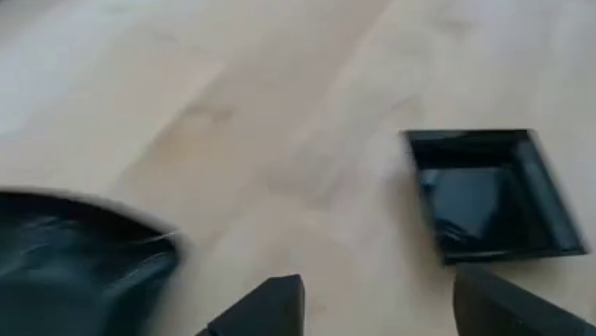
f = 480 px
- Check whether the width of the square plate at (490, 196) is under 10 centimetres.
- yes
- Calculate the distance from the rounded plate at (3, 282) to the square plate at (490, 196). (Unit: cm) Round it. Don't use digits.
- eighteen centimetres
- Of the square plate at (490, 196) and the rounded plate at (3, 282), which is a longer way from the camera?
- the square plate
